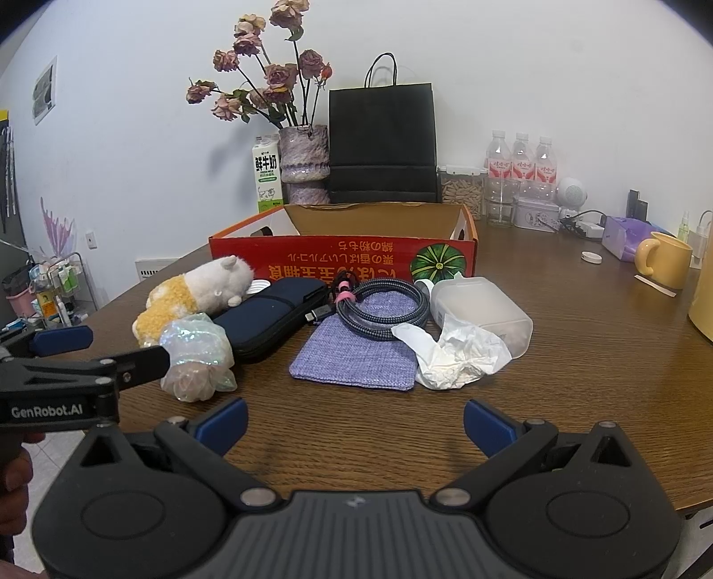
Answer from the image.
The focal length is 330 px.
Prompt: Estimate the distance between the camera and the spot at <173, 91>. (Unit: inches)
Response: 32.6 in or so.

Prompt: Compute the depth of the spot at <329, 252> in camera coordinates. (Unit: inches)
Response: The depth is 14.4 in.

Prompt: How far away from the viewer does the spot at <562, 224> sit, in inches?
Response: 26.1 in.

